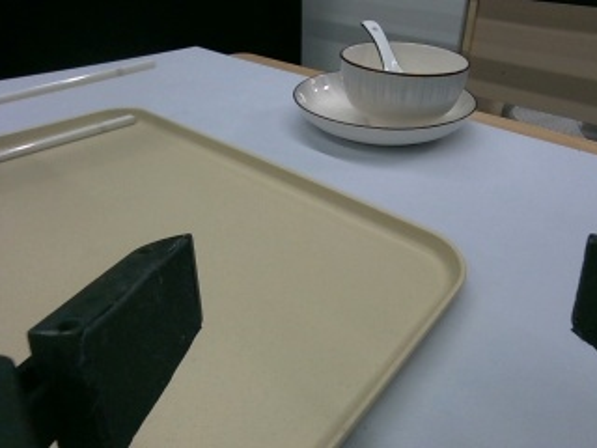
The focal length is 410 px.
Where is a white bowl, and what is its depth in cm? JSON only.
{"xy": [415, 96], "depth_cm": 32.6}
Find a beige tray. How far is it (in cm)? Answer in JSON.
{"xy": [329, 280], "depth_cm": 22.1}
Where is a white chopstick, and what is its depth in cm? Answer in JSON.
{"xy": [124, 70], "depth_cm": 53.4}
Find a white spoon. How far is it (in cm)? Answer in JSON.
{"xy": [372, 25], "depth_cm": 40.1}
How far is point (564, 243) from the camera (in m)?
0.26
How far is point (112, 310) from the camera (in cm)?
6.1
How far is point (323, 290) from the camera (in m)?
0.22
